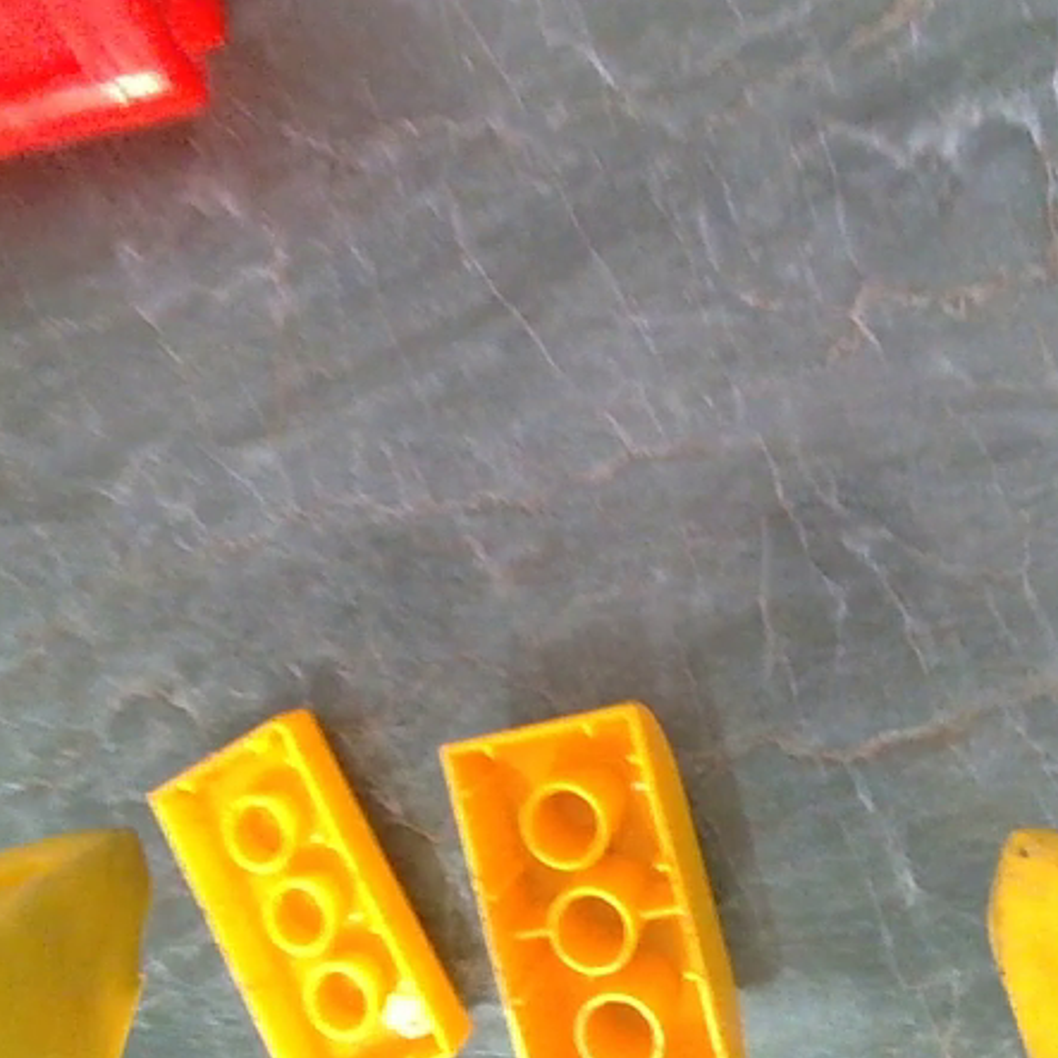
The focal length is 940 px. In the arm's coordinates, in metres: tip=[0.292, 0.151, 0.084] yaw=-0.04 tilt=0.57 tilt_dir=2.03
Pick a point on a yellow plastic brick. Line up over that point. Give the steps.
Yellow plastic brick: pixel (603, 937)
Where the gripper would land: (665, 772)
Error right in the image ≈ -0.010 m
Error up in the image ≈ -0.026 m
Image right, in the arm's axes = (cos(yaw), sin(yaw)) = (cos(-0.04), sin(-0.04)) = (0.999, -0.040)
Image up, in the arm's axes = (-sin(yaw), cos(yaw)) = (0.040, 0.999)
Move = error right × image right + error up × image up = -0.010 × (0.999, -0.040) + (-0.026) × (0.040, 0.999) = (-0.011, -0.026) m
Target = tip + move = (0.292, 0.151) + (-0.011, -0.026) = (0.281, 0.125) m
Distance to move = √((-0.011)² + (-0.026)²) = 0.028 m
Lined up before moving (within 0.02 m)? 0.028 ≥ 0.02, so no
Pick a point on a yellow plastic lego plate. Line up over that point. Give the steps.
Yellow plastic lego plate: pixel (345, 985)
Where the gripper would land: (665, 772)
Error right in the image ≈ -0.058 m
Error up in the image ≈ -0.043 m
Image right, in the arm's axes = (cos(yaw), sin(yaw)) = (cos(-0.04), sin(-0.04)) = (0.999, -0.040)
Image up, in the arm's axes = (-sin(yaw), cos(yaw)) = (0.040, 0.999)
Move = error right × image right + error up × image up = -0.058 × (0.999, -0.040) + (-0.043) × (0.040, 0.999) = (-0.060, -0.041) m
Target = tip + move = (0.292, 0.151) + (-0.060, -0.041) = (0.232, 0.110) m
Distance to move = √((-0.060)² + (-0.041)²) = 0.073 m
Lined up before moving (within 0.02 m)? 0.073 ≥ 0.02, so no
